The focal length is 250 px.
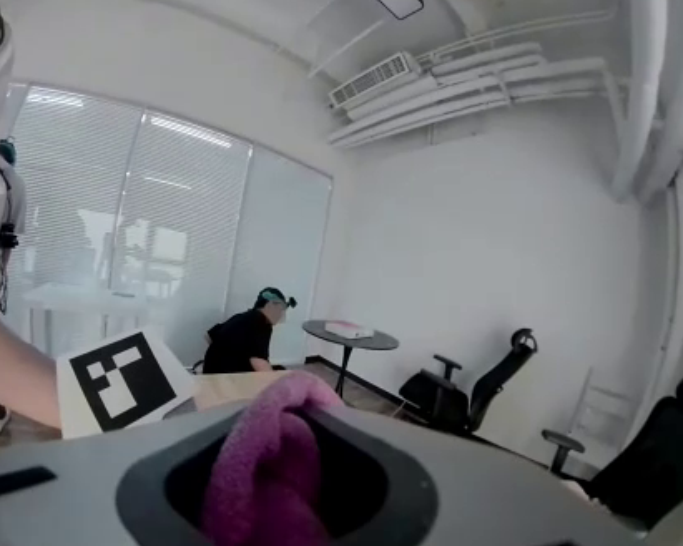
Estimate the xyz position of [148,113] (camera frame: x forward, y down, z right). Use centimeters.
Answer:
(148.5, -137.1, -152.6)

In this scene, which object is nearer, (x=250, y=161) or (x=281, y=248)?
(x=250, y=161)

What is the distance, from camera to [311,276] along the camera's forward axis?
2.86 m

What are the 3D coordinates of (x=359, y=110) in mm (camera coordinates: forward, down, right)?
(2235, -1571, 231)

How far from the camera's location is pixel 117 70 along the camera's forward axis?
1212 mm

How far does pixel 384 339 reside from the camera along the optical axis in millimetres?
1926

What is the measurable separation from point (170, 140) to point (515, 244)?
2.87m

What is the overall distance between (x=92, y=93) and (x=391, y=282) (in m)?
3.16

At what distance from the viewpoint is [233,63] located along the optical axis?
189.2 cm

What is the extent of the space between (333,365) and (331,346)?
9.77 inches

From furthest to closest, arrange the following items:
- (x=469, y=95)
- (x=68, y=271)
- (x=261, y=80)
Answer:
(x=261, y=80)
(x=469, y=95)
(x=68, y=271)

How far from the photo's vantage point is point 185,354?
1946mm

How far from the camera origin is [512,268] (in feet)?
5.82

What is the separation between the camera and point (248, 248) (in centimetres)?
229.2

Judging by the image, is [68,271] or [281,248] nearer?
[68,271]

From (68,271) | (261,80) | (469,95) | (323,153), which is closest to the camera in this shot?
(68,271)

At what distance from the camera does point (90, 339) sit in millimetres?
1357

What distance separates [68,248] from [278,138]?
2.19 metres

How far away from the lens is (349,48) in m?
2.00

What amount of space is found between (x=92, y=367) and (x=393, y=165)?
9.598ft

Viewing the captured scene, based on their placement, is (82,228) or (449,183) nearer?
(82,228)

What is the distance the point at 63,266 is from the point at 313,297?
2.47 metres

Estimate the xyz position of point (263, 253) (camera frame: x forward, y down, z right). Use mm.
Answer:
(2408, -203, -770)
